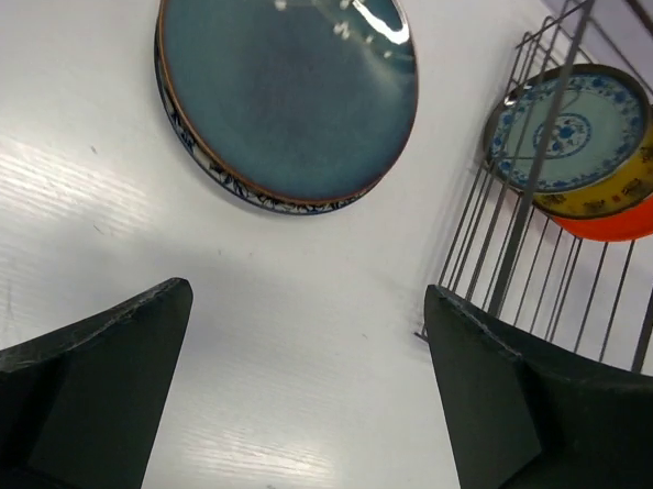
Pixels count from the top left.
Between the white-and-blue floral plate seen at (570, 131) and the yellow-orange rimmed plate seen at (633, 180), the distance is 3 in.
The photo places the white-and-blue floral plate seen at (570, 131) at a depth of 17 in.
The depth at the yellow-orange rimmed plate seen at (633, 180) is 17 in.
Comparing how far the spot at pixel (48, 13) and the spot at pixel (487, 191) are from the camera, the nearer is the spot at pixel (48, 13).
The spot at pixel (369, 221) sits 16 in from the camera.
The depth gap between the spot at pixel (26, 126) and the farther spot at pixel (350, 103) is 3 in.
